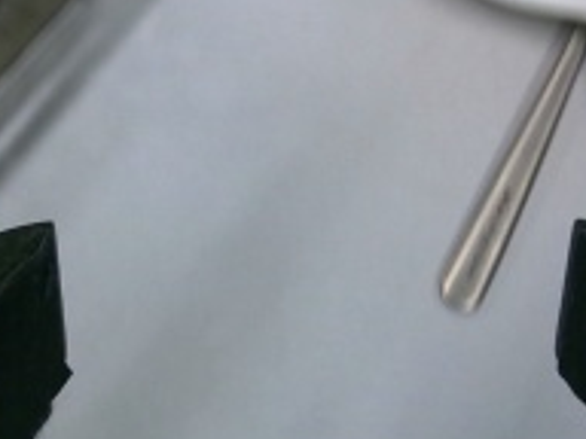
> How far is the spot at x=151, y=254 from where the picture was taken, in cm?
20.0 cm.
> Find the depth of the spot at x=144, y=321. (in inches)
7.7 in.
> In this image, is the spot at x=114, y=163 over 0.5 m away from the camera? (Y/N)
N.
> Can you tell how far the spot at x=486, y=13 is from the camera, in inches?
8.7 in.
